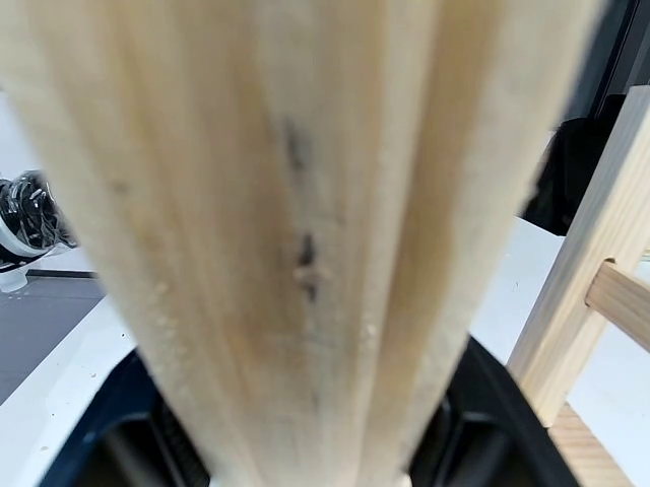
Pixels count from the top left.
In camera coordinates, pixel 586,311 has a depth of 19.6 cm.
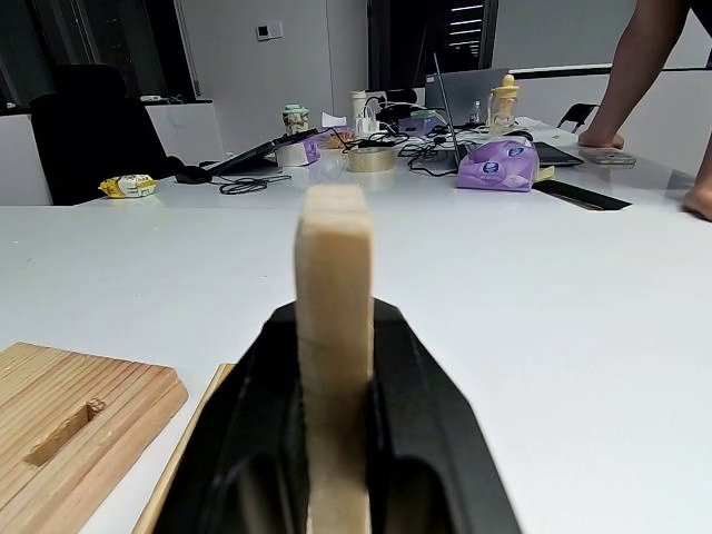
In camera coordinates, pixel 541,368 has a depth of 18.5 cm.
